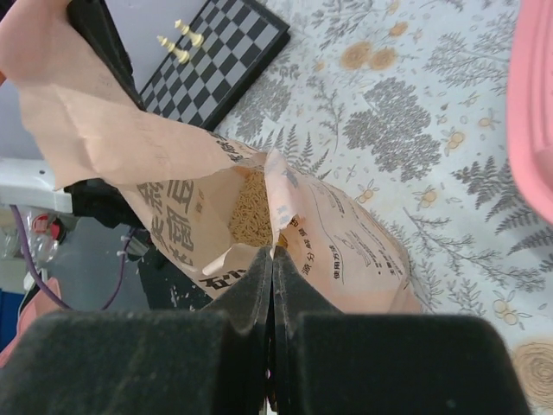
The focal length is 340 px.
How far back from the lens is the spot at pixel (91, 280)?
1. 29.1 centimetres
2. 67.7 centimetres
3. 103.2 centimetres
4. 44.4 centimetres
2

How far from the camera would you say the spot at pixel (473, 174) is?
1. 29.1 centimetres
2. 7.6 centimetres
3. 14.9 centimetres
1

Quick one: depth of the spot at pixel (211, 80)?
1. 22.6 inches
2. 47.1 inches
1

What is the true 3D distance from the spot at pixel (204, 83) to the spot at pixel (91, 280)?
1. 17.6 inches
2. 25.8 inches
1

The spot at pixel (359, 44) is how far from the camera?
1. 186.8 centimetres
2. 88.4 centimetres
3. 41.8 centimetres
3

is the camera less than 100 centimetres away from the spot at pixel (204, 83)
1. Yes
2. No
1

